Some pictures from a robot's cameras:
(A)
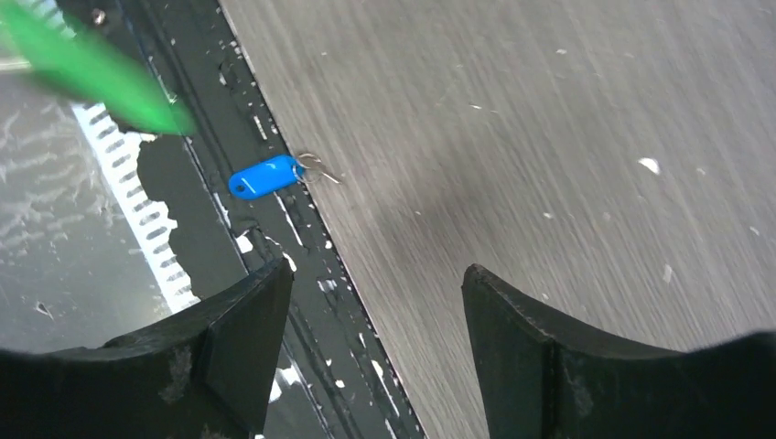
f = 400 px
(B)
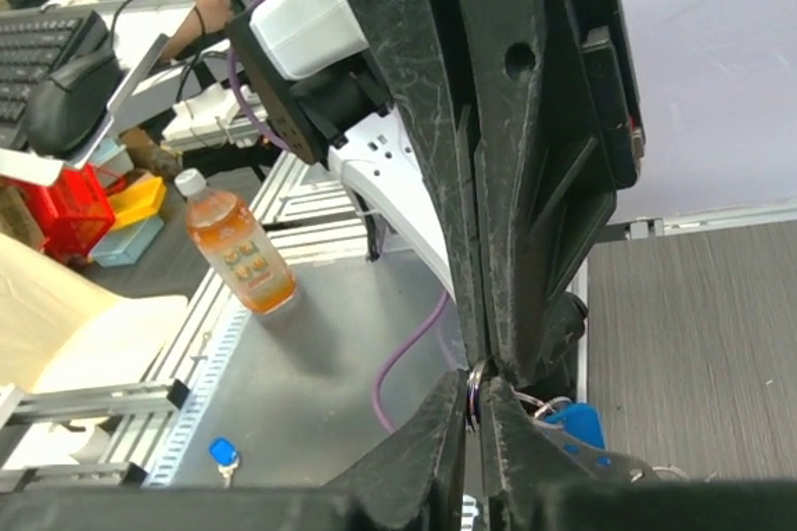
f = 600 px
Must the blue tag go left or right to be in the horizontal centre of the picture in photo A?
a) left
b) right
b
